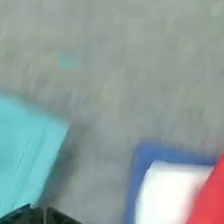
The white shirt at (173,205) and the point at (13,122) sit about 105 mm from each other.
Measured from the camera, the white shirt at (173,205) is 266 mm away.
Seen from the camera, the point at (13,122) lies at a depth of 282 mm.
